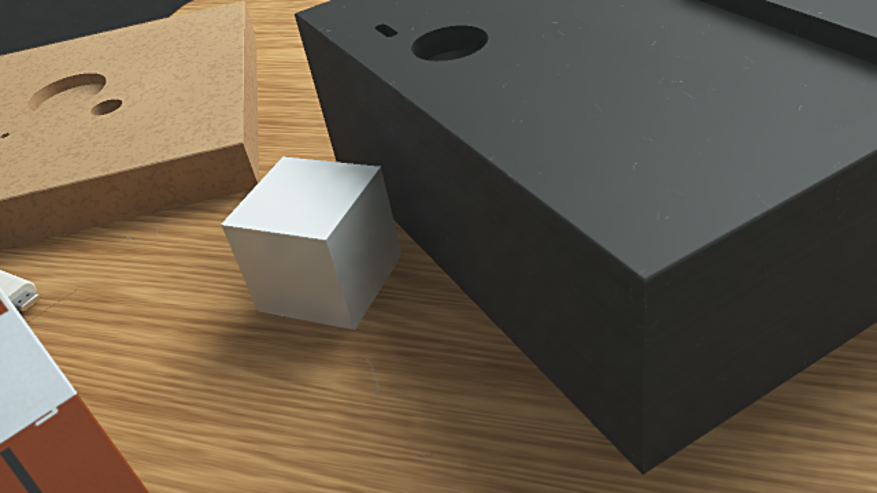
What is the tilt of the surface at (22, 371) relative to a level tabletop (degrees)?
47

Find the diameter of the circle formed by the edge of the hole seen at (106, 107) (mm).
15

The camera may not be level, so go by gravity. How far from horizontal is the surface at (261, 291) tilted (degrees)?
90

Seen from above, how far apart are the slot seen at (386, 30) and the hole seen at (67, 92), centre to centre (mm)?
189

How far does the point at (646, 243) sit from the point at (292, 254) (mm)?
116

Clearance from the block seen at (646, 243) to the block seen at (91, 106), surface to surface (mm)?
33

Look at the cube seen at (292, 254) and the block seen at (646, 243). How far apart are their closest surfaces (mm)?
7

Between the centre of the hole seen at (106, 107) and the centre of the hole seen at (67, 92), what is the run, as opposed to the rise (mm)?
35

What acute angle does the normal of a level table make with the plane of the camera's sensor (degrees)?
39

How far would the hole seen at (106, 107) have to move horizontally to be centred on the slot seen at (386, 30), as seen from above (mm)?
155

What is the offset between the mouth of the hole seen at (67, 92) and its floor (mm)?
6

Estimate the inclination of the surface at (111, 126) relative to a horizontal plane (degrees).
0

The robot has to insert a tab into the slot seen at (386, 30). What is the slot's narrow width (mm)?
4

